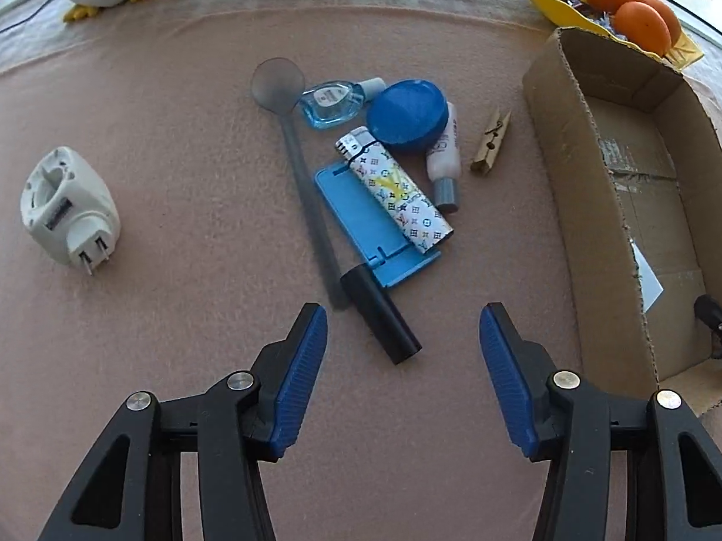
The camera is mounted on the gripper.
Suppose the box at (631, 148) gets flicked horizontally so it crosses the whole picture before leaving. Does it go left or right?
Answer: Left.
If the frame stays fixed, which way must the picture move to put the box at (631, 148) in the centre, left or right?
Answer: Left.
